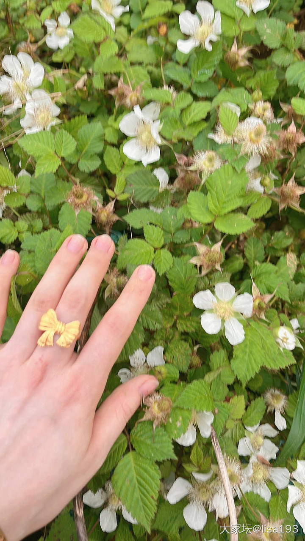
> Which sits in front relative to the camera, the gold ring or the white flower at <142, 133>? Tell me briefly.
The gold ring, I think.
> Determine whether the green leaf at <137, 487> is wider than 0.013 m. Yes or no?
Yes.
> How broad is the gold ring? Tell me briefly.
Approximately 0.024 m.
